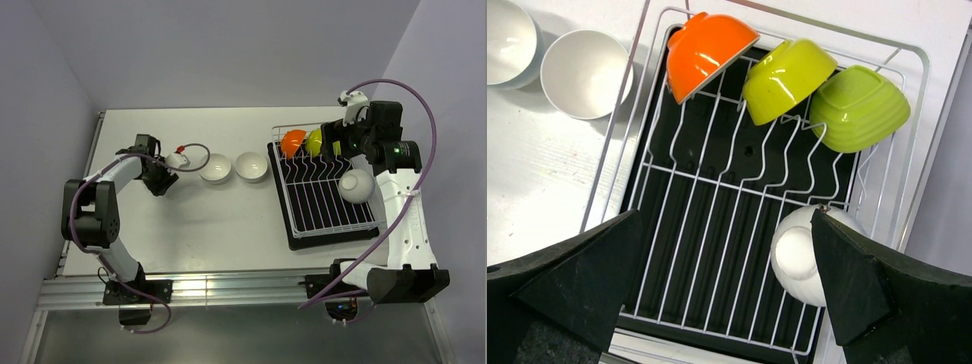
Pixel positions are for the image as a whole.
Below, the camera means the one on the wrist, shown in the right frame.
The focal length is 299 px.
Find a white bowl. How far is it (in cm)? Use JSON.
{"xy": [797, 255], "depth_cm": 30.6}
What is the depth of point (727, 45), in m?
0.284
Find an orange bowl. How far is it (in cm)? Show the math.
Location: (712, 49)
Edges: (667, 78), (737, 19)
Apparent span = √((737 − 667)² + (78 − 19)²) = 92 px
Physical span ≈ 9.4 cm
Distance from the camera = focal length × physical span ÷ apparent span = 299 × 9.4 ÷ 92 = 30.6 cm
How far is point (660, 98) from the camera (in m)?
0.390
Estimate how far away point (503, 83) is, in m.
0.371
